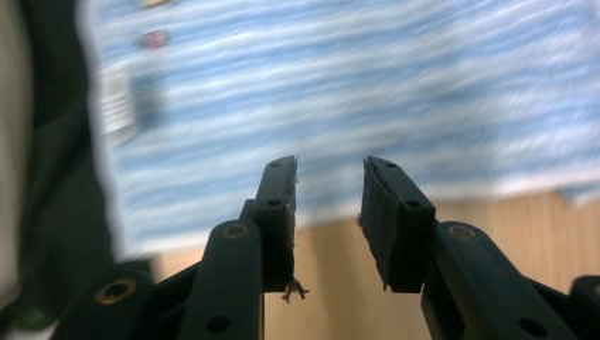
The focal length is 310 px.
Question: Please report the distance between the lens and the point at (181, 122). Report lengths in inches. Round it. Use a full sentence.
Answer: The distance from the camera to the point at (181, 122) is 6 inches.

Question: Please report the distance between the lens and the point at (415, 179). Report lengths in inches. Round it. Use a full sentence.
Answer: The distance from the camera to the point at (415, 179) is 6 inches.

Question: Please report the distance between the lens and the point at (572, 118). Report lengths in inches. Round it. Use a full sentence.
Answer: The distance from the camera to the point at (572, 118) is 6 inches.

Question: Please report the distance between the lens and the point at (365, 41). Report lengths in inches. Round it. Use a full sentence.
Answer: The distance from the camera to the point at (365, 41) is 6 inches.

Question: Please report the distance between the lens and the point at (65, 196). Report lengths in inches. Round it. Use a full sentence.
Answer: The distance from the camera to the point at (65, 196) is 7 inches.

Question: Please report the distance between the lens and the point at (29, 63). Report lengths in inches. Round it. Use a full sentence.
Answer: The distance from the camera to the point at (29, 63) is 7 inches.

